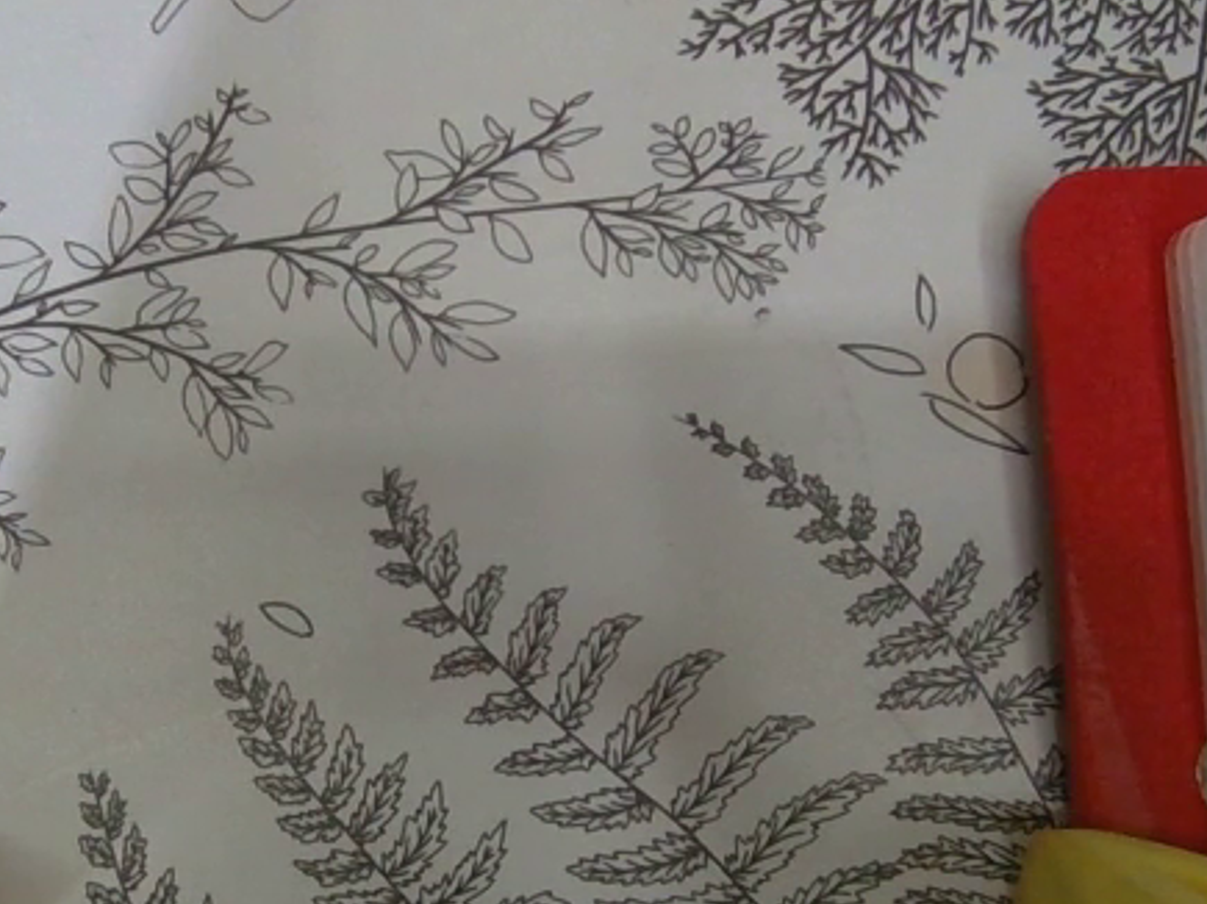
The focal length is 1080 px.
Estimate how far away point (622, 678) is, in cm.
9.7
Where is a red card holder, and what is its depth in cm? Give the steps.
Position in the image: (1100, 237)
Edge pixels: (1071, 804), (1193, 167)
Span in the image = √((1193 − 1071)² + (804 − 167)²) = 649 px
Physical span ≈ 5.8 cm
Depth = focal length × physical span ÷ span in the image = 1080 × 5.8 ÷ 649 = 9.7 cm
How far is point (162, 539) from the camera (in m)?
0.10
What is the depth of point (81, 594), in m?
0.10
